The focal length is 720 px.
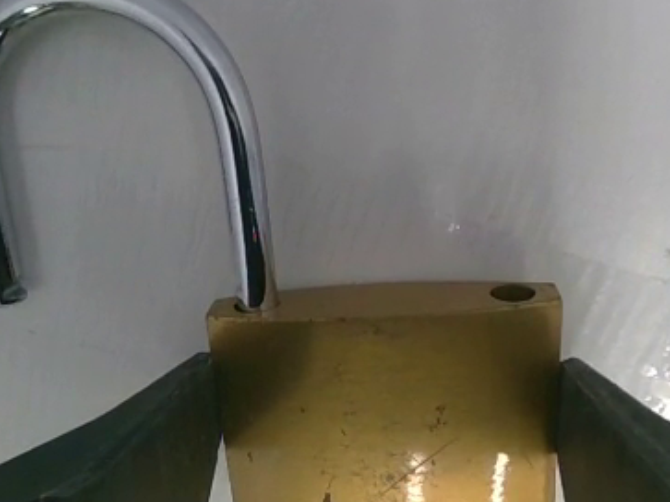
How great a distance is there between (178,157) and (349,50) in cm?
3.8

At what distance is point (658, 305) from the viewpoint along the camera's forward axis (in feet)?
0.477

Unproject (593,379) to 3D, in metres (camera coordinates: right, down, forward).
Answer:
(0.045, 0.022, 0.120)

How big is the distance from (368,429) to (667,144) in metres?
0.080

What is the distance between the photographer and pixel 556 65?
131 mm

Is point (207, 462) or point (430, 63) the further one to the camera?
point (430, 63)

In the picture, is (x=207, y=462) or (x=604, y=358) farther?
(x=604, y=358)

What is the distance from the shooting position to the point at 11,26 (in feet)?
0.419

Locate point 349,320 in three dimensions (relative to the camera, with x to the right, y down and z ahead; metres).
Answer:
(0.003, 0.012, 0.128)

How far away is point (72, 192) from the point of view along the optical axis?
5.54 inches

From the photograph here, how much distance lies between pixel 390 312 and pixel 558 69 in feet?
0.180

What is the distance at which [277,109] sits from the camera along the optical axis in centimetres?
13.5

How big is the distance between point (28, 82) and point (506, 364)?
100 mm

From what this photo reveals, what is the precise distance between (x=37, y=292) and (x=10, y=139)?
0.030 m

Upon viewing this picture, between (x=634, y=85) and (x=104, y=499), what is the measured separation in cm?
11.3

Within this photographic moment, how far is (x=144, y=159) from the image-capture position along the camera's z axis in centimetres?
13.8

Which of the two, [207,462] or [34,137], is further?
[34,137]

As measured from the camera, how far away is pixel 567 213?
0.140 metres

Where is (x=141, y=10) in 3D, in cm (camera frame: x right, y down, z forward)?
(-3.3, -4.1, 12.8)

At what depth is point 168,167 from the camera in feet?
0.455

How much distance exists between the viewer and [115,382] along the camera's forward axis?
0.153 metres
